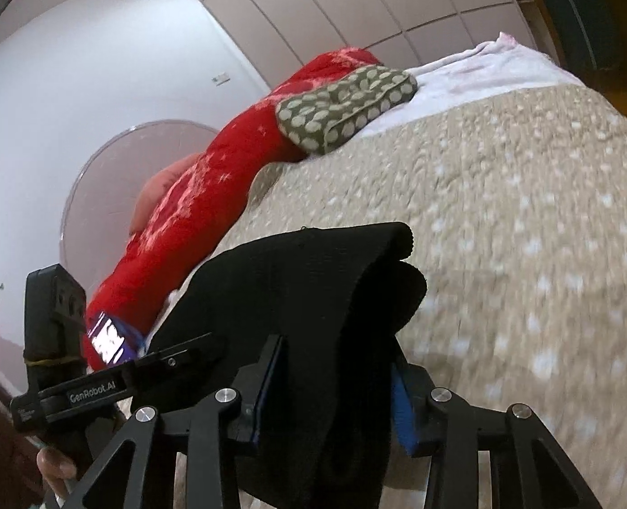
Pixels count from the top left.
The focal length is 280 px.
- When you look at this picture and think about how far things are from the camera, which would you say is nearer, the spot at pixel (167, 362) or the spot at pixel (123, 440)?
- The spot at pixel (123, 440) is nearer.
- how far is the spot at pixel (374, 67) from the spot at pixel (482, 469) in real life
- ~95 cm
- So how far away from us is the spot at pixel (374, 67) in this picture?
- 72 cm or so.
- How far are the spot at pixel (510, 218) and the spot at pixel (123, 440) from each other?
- Estimated: 28 cm.
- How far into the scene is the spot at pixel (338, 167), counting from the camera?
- Roughly 50 cm from the viewpoint.
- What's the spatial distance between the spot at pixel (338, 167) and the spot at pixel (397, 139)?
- Approximately 12 cm.
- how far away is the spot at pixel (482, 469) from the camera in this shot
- Estimated at 8 cm.
